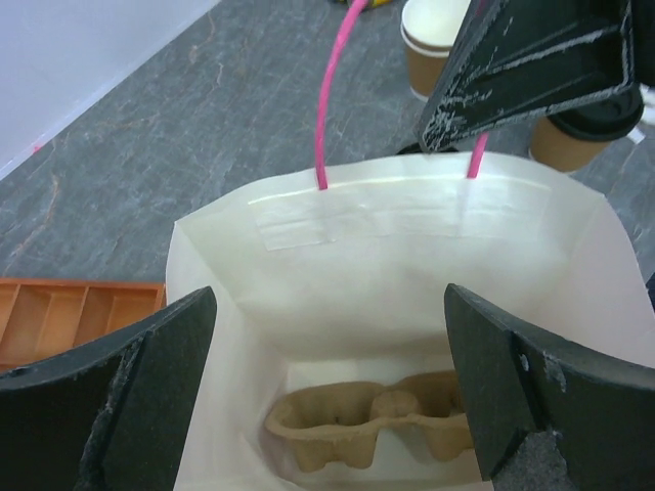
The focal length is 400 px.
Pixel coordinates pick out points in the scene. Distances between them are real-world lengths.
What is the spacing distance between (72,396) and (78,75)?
2.131 feet

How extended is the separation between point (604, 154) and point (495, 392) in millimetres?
471

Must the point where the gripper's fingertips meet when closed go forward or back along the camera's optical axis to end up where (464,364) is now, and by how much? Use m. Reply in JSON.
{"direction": "back", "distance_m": 0.021}

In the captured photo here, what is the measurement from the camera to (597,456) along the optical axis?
65 mm

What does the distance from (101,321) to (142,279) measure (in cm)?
6.3

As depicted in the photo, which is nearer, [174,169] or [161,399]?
[161,399]

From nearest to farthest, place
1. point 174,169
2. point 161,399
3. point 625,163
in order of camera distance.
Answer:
point 161,399 → point 625,163 → point 174,169

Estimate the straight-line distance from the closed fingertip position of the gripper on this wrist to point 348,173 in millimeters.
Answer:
80

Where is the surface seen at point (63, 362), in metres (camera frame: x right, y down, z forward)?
(-0.055, 0.024, 0.081)

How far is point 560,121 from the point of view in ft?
1.231

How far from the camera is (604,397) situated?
62mm

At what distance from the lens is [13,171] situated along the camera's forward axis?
1.845 ft

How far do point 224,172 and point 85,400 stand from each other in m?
0.471

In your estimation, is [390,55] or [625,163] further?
[390,55]

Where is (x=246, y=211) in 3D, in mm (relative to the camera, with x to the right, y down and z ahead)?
(-47, -19, 218)

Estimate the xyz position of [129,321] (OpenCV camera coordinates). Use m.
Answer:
(-0.232, 0.085, 0.454)

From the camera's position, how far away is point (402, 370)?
384 millimetres

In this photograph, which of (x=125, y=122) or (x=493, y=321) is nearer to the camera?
(x=493, y=321)

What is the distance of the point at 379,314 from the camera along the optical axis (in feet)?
0.966

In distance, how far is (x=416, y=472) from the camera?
0.363m

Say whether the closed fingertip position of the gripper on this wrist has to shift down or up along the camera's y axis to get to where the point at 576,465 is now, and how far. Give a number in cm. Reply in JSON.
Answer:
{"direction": "down", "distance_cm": 2.0}

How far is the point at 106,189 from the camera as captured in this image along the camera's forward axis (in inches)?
20.86

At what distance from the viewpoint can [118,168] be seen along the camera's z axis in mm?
541

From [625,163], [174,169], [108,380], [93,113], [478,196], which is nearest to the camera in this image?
[108,380]

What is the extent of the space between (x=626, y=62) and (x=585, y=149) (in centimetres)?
28.9

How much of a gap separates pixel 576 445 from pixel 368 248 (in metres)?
0.173

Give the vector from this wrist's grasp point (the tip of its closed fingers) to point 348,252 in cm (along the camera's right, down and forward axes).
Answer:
(1.1, -1.5, 9.2)
